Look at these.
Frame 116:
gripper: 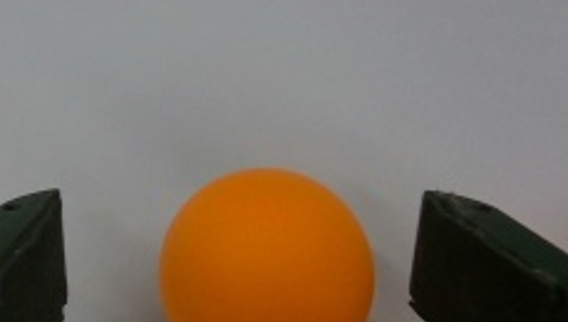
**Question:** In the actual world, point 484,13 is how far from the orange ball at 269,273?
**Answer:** 5.1 inches.

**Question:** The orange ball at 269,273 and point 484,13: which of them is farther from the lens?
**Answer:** Point 484,13.

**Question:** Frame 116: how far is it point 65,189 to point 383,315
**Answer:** 3.2 inches.

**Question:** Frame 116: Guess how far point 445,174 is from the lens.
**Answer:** 5.7 inches.

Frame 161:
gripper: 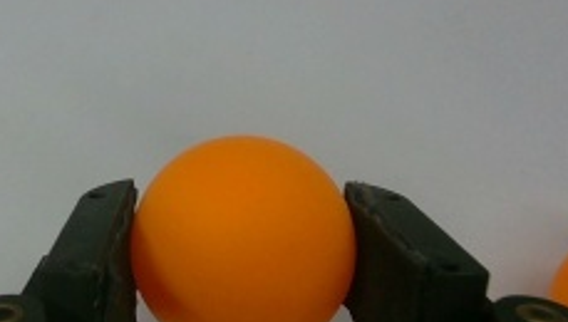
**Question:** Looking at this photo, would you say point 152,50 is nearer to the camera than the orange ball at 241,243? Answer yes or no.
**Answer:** No.

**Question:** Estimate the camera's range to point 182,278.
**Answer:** 3.0 inches.

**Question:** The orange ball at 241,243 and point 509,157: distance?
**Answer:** 4.7 inches.

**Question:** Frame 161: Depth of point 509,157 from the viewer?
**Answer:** 6.7 inches.

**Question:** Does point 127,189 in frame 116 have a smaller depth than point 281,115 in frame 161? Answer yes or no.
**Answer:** Yes.

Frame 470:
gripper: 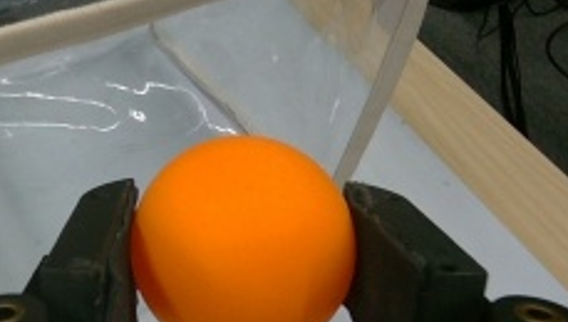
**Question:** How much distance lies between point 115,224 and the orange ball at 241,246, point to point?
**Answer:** 0.8 inches.

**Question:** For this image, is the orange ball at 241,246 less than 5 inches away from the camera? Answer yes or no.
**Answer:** Yes.

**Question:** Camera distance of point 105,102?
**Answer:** 15.0 inches.

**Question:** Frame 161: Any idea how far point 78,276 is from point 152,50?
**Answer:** 5.0 inches.

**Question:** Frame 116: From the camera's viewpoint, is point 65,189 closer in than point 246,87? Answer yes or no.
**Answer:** Yes.

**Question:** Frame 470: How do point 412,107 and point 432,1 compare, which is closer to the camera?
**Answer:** Point 412,107.

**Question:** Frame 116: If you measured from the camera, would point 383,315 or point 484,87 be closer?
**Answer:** Point 383,315.

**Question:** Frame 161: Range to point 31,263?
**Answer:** 5.2 inches.

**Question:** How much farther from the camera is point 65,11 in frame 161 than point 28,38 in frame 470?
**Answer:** 2.2 inches.

